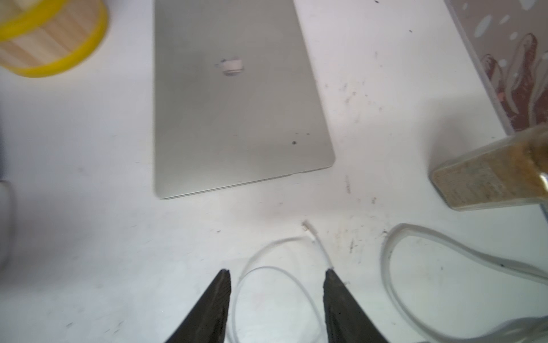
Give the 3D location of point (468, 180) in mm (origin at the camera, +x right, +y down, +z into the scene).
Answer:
(197, 9, 193)

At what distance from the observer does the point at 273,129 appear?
23.9 cm

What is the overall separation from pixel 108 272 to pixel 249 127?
214 millimetres

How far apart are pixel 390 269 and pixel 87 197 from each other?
35.3cm

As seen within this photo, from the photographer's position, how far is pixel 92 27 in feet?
0.898

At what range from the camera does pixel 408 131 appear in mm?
252

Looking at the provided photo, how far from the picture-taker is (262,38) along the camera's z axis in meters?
0.277

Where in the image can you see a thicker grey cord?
(415, 230)

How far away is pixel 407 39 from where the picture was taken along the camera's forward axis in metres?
0.294

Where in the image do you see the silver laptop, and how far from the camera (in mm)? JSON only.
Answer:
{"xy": [237, 104], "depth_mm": 248}

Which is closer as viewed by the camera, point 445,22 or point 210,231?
point 210,231

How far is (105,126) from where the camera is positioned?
9.89 inches

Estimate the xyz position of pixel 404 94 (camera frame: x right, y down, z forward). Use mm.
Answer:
(181, -99, 267)

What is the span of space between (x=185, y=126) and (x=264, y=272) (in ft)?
0.611

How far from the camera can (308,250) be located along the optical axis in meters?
0.212

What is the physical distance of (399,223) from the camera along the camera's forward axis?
22.0cm

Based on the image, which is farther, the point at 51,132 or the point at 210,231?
the point at 51,132

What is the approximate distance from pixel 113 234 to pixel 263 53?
11.09 inches

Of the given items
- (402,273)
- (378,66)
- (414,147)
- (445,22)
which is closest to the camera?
(402,273)
